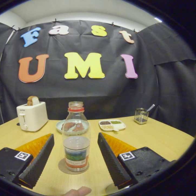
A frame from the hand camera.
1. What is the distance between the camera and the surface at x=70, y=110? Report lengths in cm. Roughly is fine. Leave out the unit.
15
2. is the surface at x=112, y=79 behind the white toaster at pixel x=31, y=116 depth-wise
Yes.
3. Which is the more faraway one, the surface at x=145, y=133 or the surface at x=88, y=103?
surface at x=88, y=103
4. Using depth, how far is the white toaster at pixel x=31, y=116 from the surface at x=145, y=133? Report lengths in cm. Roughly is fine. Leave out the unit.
60
